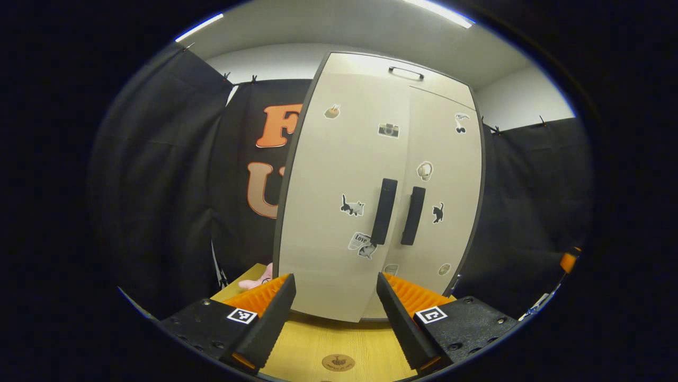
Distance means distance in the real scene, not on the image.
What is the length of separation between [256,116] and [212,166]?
16.75 inches

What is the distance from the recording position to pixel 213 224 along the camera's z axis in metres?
0.788

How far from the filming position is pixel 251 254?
0.873 meters

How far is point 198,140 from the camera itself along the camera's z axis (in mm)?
642

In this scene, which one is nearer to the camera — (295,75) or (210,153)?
(210,153)

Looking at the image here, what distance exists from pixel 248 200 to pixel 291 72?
1.015 meters

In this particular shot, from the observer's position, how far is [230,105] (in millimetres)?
812

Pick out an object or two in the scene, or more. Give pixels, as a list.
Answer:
- cabinet (371, 186)
- table (318, 345)

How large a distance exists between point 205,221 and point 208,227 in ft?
0.149

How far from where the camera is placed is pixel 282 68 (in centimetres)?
86.2

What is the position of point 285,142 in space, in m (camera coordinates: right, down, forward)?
(-0.287, -0.308, 0.852)

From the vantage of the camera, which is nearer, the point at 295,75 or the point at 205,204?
the point at 205,204

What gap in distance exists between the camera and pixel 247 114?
84.1 cm

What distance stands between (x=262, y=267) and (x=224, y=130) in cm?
94.4

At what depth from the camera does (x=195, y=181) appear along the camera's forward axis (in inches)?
26.14

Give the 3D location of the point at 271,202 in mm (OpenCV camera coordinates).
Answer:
(-355, 60, 860)

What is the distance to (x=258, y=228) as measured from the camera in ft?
2.843

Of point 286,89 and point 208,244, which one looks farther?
point 286,89
